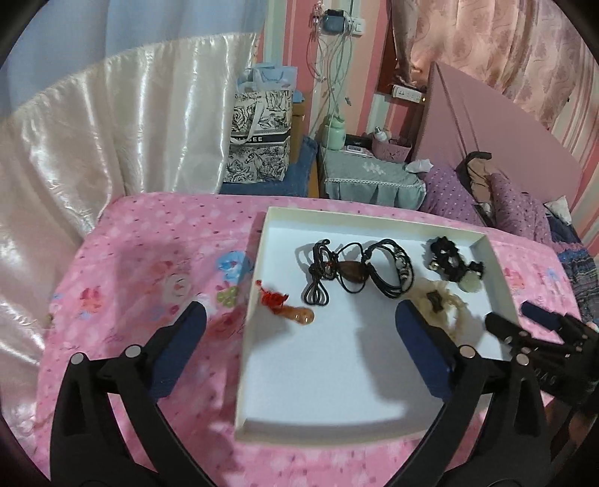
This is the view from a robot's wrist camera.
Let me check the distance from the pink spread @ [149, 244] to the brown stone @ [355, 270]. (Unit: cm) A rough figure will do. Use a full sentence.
distance from the pink spread @ [149, 244] to the brown stone @ [355, 270] is roughly 26 cm
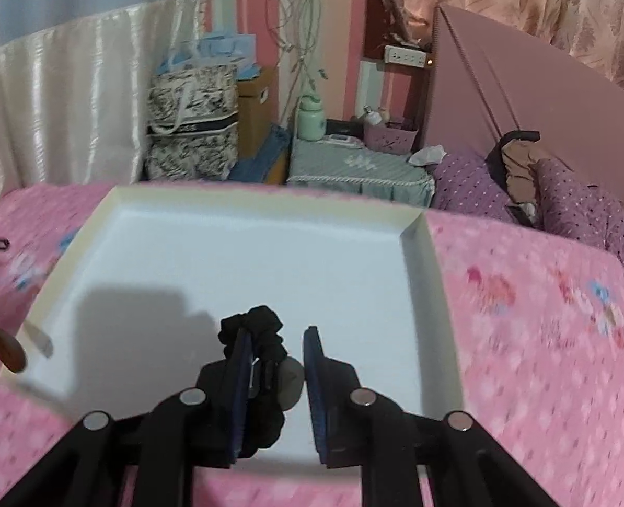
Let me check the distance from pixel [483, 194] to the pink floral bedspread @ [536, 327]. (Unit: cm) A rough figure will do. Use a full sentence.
distance from pixel [483, 194] to the pink floral bedspread @ [536, 327] is roughly 75 cm
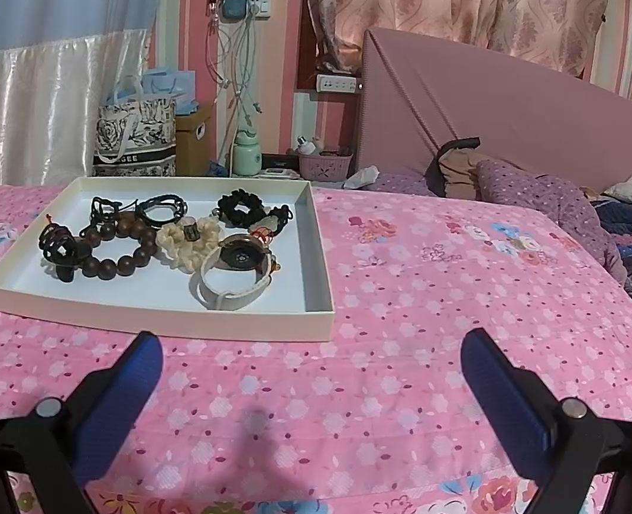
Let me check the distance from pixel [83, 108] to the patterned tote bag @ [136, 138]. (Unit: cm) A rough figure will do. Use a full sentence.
distance from pixel [83, 108] to the patterned tote bag @ [136, 138] is roughly 21 cm
